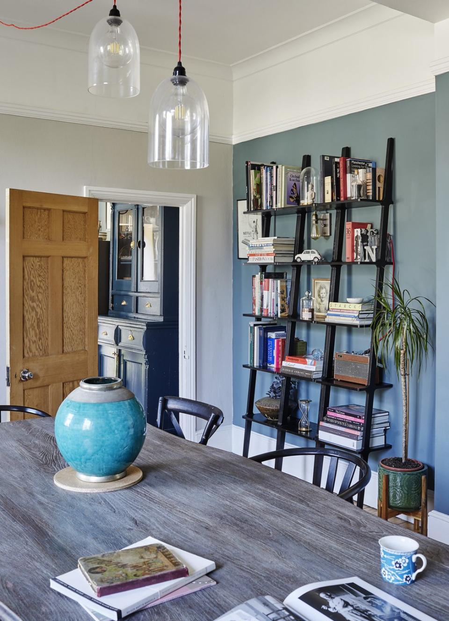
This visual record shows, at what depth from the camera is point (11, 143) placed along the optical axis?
159 inches

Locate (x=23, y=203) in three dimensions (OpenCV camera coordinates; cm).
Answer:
(-128, -68, 380)

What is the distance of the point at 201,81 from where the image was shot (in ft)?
15.9

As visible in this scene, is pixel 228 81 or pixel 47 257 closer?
pixel 47 257

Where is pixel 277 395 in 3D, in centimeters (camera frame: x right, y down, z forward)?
(40, 64, 451)

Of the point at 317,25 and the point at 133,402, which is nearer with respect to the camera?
the point at 133,402

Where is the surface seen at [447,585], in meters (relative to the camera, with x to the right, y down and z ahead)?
(0.48, 0.60, 1.30)

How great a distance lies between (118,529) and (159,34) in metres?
3.61

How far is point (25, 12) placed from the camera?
12.4 feet

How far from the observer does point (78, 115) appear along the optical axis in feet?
14.0

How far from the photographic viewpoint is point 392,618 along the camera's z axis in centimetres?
115

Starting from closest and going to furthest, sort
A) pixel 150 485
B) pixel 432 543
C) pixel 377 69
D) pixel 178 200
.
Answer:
1. pixel 432 543
2. pixel 150 485
3. pixel 377 69
4. pixel 178 200

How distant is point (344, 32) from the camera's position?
3994 mm

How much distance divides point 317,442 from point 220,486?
209cm

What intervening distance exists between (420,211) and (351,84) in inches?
41.6

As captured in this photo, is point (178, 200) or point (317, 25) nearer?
point (317, 25)

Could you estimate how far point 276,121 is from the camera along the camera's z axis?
15.1ft

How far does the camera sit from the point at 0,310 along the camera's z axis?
412 cm

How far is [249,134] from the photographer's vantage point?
4.89 metres

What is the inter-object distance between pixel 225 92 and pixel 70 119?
1400 mm

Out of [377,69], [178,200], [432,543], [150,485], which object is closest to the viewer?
[432,543]

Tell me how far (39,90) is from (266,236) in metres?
1.93

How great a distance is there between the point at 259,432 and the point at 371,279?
1.72 m
